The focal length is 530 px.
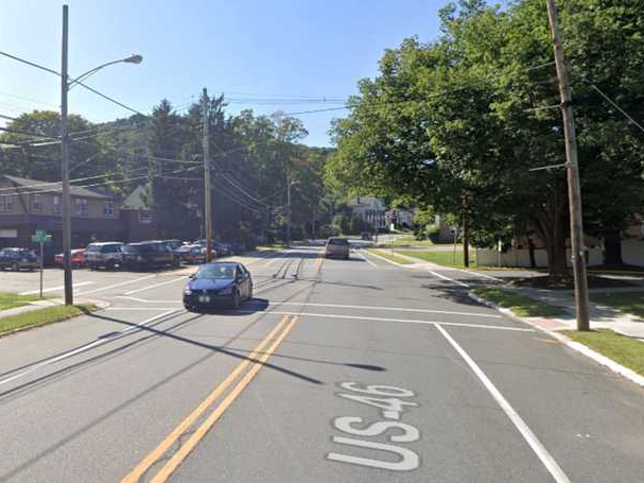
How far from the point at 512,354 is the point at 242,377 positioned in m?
5.27

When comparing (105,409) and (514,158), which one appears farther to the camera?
(514,158)

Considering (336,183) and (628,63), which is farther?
(336,183)

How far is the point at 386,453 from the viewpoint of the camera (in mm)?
5037

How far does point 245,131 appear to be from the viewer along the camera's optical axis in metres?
76.6

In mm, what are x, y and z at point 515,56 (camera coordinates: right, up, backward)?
(5768, 5526, -16243)

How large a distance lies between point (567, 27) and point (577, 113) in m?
2.50

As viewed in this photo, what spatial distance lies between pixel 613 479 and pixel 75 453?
4787 millimetres

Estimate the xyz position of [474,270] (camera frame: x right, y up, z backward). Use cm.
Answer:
(928, -174, -3294)

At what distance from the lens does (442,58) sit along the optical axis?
2214 centimetres

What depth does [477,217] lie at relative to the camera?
24925mm

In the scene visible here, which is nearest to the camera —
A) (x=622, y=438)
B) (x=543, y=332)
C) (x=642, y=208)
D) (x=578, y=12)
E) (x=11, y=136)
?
(x=622, y=438)

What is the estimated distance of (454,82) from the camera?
59.3 feet

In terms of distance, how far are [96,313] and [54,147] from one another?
194 feet

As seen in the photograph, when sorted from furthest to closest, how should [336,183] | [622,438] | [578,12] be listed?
[336,183], [578,12], [622,438]

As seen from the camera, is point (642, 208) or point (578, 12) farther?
point (642, 208)

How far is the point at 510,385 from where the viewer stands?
7722mm

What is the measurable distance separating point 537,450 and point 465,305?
41.4 ft

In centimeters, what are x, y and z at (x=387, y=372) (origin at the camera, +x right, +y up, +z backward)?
(101, -201, -826)

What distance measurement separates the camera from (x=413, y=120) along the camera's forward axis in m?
20.6

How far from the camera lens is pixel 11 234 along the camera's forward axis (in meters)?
42.7

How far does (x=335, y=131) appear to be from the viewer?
26.3 metres

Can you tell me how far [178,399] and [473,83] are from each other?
14.8 metres
